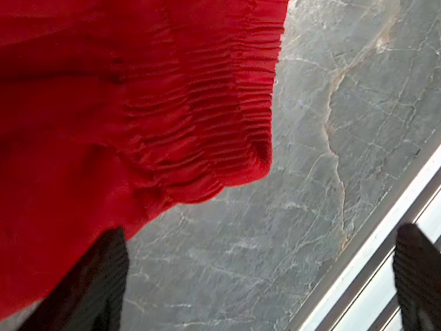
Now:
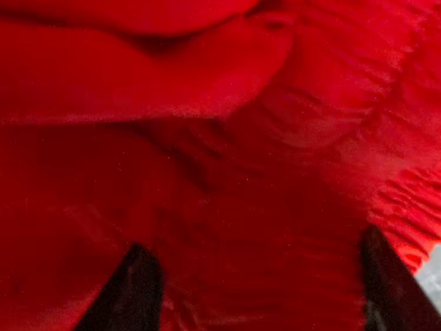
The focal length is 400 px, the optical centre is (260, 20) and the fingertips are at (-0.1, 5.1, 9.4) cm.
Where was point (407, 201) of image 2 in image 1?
[243, 46]
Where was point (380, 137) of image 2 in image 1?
out of view
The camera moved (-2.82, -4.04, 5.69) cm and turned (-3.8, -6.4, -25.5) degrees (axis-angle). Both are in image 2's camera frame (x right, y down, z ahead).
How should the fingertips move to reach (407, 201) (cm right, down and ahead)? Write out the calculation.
Same point in image 1: (243, 46)
Lens distortion: small
Without the rotation = (243, 46) rotated by (3.8, 6.4, 25.5) degrees = (283, 20)
Shift in y = 20 - 201 = -181 px
Pixels from centre = 20 - 20 = 0 px
Depth = (focal length * move down - pixels from centre * move ahead) / shift = (400 * (-4.04) - 0 * 5.69) / (-181) = (-1616 - 0) / (-181) = -1616 / (-181) = 8.9 cm
Right of the camera: about 3.3 cm
Down from the camera: about 3.8 cm
Offset = (right, down, depth) - fingertips = (3.3, 3.8, 8.9) - (-0.1, 5.1, 9.4) = (3.4, -1.3, -0.5) cm
Would closing now pinch that exact spot? maybe
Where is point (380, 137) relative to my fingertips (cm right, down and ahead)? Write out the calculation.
Same point in image 1: out of view, so can't triangulate
Depth: about 7.7 cm
Right of the camera = (x - centre x) * depth / focal length = (380 - 260) * 7.7 / 400 = 2.3 cm
Down from the camera = (y - centre y) * depth / focal length = (137 - 20) * 7.7 / 400 = 2.3 cm
Offset = (right, down, depth) - fingertips = (2.3, 2.3, 7.7) - (-0.1, 5.1, 9.4) = (2.4, -2.8, -1.7) cm
Would closing now pinch that exact spot? no
